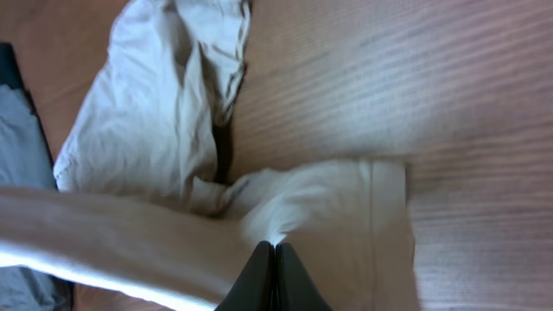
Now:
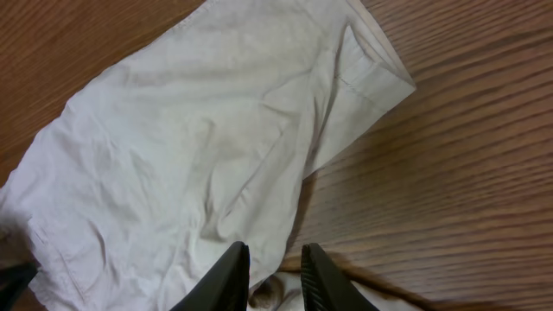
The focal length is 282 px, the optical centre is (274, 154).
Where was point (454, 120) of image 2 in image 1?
[458, 58]
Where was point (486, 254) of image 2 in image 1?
[472, 179]
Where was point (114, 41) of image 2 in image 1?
out of view
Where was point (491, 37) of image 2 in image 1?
out of view
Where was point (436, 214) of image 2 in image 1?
[433, 141]
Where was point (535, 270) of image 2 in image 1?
[513, 196]
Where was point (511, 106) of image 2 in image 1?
[511, 47]
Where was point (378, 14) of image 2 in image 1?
out of view
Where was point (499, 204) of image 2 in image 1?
[489, 134]
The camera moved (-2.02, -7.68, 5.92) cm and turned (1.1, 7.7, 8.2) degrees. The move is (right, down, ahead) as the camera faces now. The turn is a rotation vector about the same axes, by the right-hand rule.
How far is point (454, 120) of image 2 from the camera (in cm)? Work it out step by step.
In image 1: (458, 58)
Lens distortion: small
With the camera's turn undone = (458, 58) rotated by (-1.1, -7.7, -8.2) degrees = (394, 50)
Parallax in y = 50 - 120 = -70 px
Pixels from centre = 50 - 154 = -104 px
Depth = (focal length · move down - pixels from centre · move ahead) / parallax = (282 · (-7.68) - (-104) · 5.92) / (-70) = (-2165.76 - (-615.68)) / (-70) = -1550.08 / (-70) = 22.1 cm
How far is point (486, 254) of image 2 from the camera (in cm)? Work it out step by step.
In image 1: (472, 179)
Lens distortion: small
With the camera's turn undone = (472, 179) rotated by (-1.1, -7.7, -8.2) degrees = (422, 159)
Parallax in y = 159 - 254 = -95 px
Pixels from centre = 159 - 154 = 5 px
Depth = (focal length · move down - pixels from centre · move ahead) / parallax = (282 · (-7.68) - 5 · 5.92) / (-95) = (-2165.76 - 29.6) / (-95) = -2195.36 / (-95) = 23.1 cm
